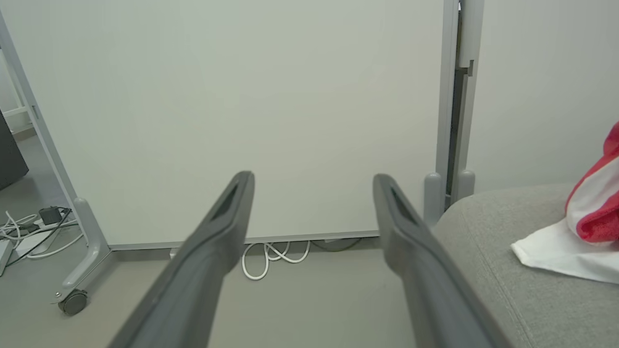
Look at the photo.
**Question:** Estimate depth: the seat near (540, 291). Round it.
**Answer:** 28 cm.

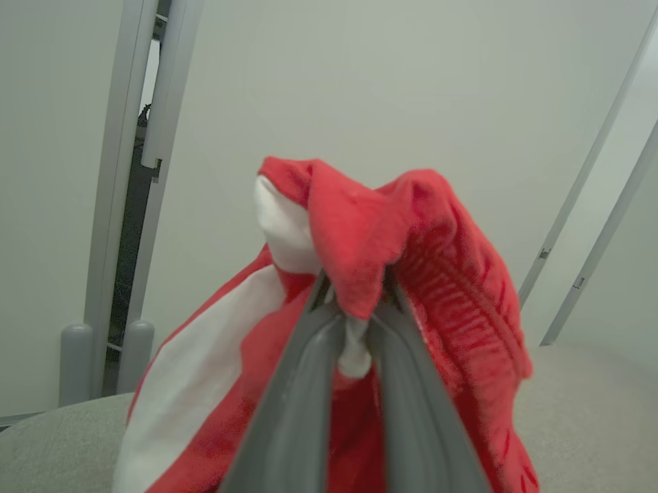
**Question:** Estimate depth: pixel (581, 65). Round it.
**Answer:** 78 cm.

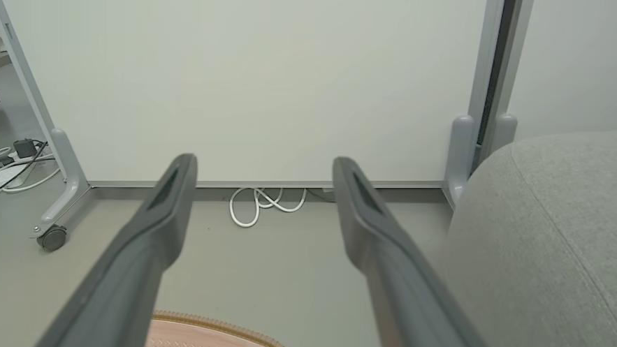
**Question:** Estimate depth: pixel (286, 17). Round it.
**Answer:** 62 cm.

